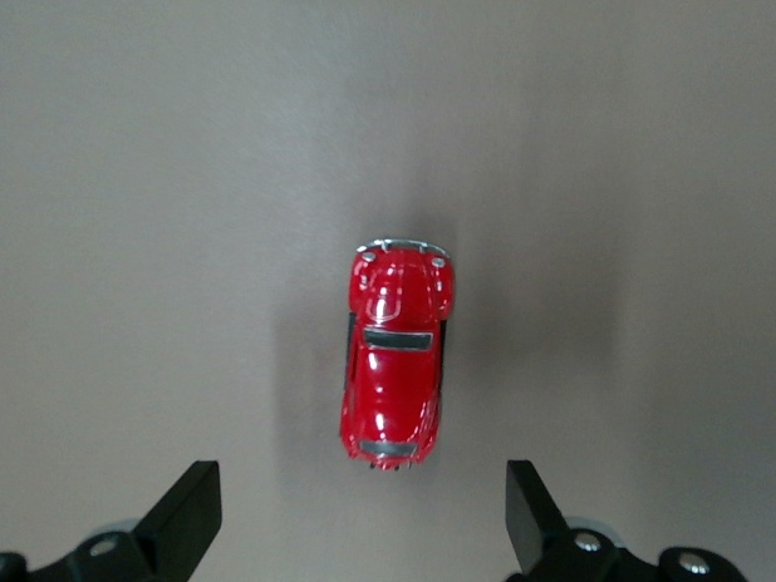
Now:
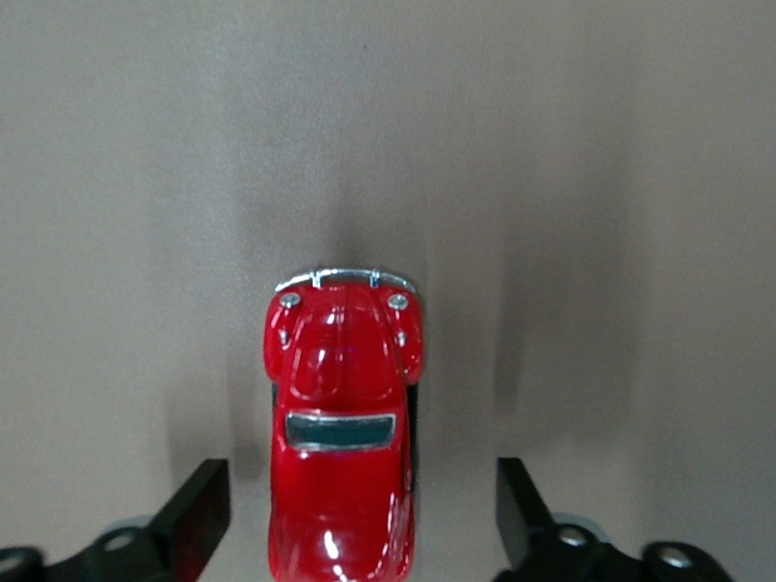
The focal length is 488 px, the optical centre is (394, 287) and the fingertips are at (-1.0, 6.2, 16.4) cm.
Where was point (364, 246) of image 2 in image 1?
[417, 224]
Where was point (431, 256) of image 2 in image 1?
[462, 234]
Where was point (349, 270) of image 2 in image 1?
[406, 240]
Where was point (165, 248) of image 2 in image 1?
[285, 217]
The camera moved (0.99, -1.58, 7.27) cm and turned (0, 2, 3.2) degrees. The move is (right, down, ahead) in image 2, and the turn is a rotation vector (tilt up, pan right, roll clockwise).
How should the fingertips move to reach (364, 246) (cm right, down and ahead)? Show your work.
Match in image 1: (417, 224)
Lens distortion: small
Without the rotation = (417, 224) rotated by (0, -2, -3.2) degrees = (396, 223)
Shift in x = 396 - 364 = 32 px
Pixels from centre = 396 - 394 = 2 px
Depth = (focal length * move right - pixels from centre * move ahead) / shift = (488 * 0.99 - 2 * 7.27) / 32 = (483.12 - 14.54) / 32 = 468.58 / 32 = 14.6 cm
Right of the camera = (x - centre x) * depth / focal length = (364 - 394) * 14.6 / 488 = -0.9 cm
Down from the camera = (y - centre y) * depth / focal length = (246 - 287) * 14.6 / 488 = -1.2 cm
From the fingertips = (right, down, depth) - fingertips = (-0.9, -1.2, 14.6) - (-1.0, 6.2, 16.4) = (0.1, -7.4, -1.8) cm
Would the fingertips close on that exact spot? no
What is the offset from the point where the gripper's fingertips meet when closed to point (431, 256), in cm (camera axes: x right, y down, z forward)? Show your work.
Match in image 1: (462, 234)
Lens distortion: small
Without the rotation = (462, 234) rotated by (0, -2, -3.2) degrees = (442, 231)
Shift in y = 231 - 256 = -25 px
Pixels from centre = 231 - 287 = -56 px
Depth = (focal length * move down - pixels from centre * move ahead) / shift = (488 * (-1.58) - (-56) * 7.27) / (-25) = (-771.04 - (-407.12)) / (-25) = -363.92 / (-25) = 14.6 cm
Right of the camera = (x - centre x) * depth / focal length = (431 - 394) * 14.6 / 488 = 1.1 cm
Down from the camera = (y - centre y) * depth / focal length = (256 - 287) * 14.6 / 488 = -0.9 cm
From the fingertips = (right, down, depth) - fingertips = (1.1, -0.9, 14.6) - (-1.0, 6.2, 16.4) = (2.1, -7.1, -1.8) cm
Would the fingertips close on that exact spot? no
